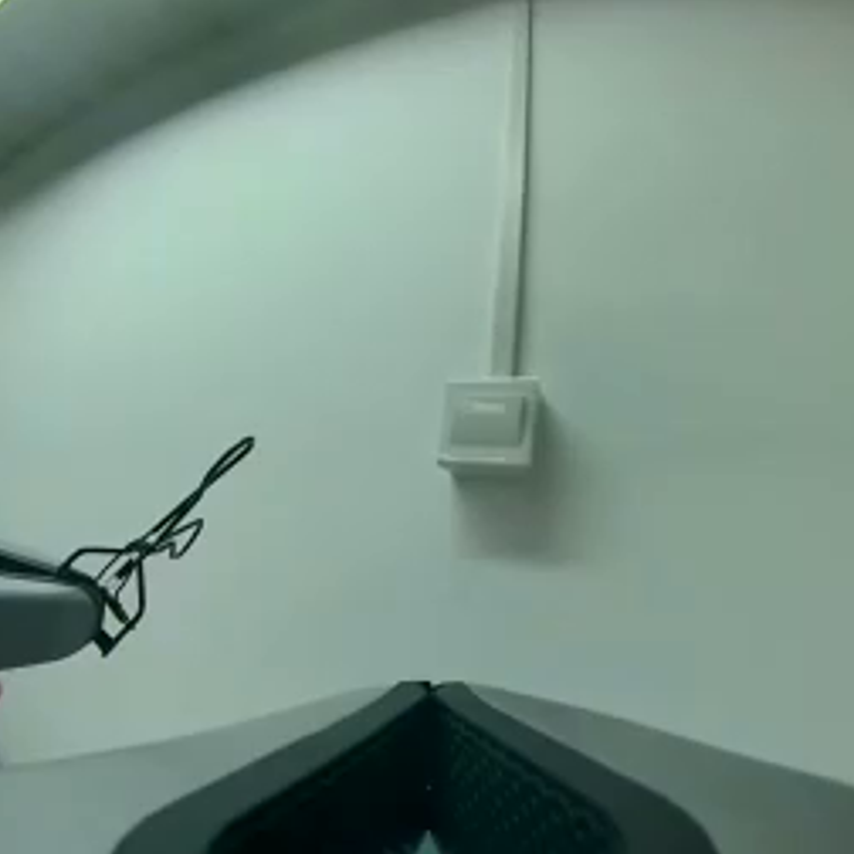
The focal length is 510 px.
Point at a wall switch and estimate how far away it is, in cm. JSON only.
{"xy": [493, 418], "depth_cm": 44.5}
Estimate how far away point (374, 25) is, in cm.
86.6
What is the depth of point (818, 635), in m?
0.338
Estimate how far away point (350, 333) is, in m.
0.591
